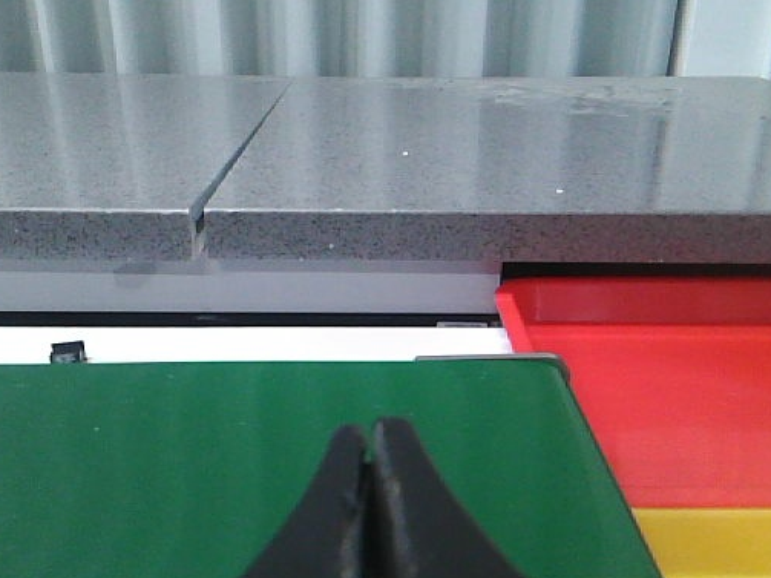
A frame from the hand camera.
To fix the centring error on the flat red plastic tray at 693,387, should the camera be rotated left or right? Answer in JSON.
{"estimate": "right"}

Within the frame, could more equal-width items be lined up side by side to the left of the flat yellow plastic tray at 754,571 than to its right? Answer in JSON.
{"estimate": "yes"}

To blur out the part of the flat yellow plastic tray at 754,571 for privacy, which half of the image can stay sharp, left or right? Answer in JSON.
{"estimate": "left"}

